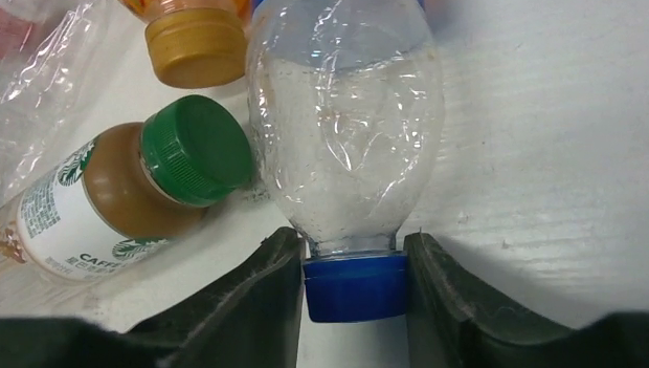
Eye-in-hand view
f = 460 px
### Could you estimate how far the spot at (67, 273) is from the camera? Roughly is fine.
I'd say 19 centimetres.

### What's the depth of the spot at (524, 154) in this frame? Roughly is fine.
About 14 centimetres.

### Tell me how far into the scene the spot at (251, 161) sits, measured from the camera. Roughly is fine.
Approximately 18 centimetres.

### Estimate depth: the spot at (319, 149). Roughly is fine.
I'd say 12 centimetres.

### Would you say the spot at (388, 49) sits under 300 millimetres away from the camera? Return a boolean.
true

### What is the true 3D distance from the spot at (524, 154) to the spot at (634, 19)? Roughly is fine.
About 5 centimetres.

